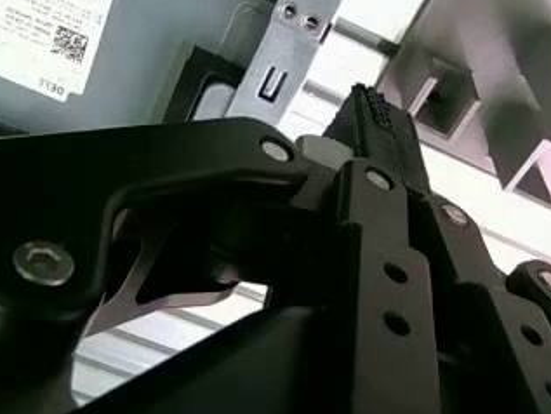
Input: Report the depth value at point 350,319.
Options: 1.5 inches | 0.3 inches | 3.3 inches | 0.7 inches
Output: 3.3 inches
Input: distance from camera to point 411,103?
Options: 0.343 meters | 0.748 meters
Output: 0.343 meters
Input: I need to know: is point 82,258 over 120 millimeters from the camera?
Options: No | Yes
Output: No
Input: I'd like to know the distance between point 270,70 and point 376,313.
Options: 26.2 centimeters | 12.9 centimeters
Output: 12.9 centimeters
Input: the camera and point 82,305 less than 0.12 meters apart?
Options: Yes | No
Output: Yes
